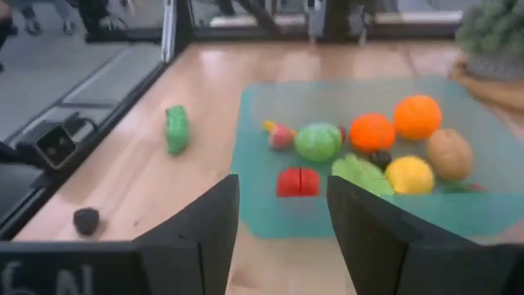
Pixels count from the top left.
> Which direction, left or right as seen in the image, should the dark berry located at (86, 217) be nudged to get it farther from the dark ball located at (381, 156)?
left
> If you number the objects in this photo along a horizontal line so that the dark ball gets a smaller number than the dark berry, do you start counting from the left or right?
right
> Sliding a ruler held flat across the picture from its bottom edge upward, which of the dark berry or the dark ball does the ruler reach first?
the dark berry
